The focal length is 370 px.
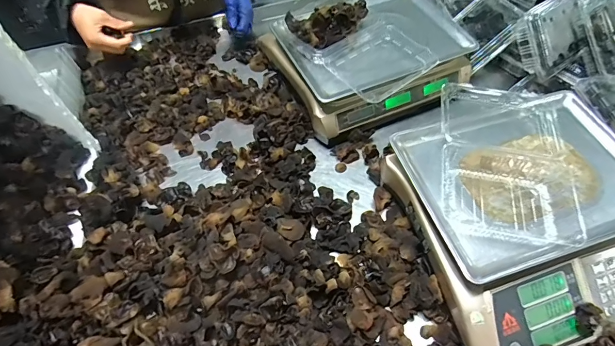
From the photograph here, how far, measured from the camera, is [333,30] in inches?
27.55

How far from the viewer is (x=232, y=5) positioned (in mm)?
818

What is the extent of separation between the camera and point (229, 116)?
76.3 centimetres

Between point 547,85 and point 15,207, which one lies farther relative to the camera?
point 547,85

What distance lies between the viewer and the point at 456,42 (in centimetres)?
72.7

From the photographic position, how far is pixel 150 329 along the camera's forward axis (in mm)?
464

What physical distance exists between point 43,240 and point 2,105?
0.20 m

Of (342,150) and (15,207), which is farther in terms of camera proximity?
(342,150)

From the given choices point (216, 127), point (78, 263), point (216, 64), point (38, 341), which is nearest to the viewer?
point (38, 341)

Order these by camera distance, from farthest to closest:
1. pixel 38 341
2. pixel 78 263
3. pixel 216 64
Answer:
pixel 216 64 → pixel 78 263 → pixel 38 341

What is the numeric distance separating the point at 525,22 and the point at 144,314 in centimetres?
82.4

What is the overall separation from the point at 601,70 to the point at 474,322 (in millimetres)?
561

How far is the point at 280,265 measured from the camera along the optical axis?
0.54 m

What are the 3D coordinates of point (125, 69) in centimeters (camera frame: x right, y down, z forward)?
(-38.3, -21.8, 80.6)

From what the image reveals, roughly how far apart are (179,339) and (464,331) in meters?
0.36

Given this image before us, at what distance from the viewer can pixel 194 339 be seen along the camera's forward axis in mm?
485

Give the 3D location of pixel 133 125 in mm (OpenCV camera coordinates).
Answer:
(-323, -89, 711)

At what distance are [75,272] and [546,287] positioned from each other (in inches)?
25.24

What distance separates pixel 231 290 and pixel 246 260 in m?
0.05

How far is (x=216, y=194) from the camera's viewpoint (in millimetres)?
635

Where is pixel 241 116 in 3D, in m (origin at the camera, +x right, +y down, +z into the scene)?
(-0.129, -0.110, 0.744)

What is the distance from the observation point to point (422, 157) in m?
0.56
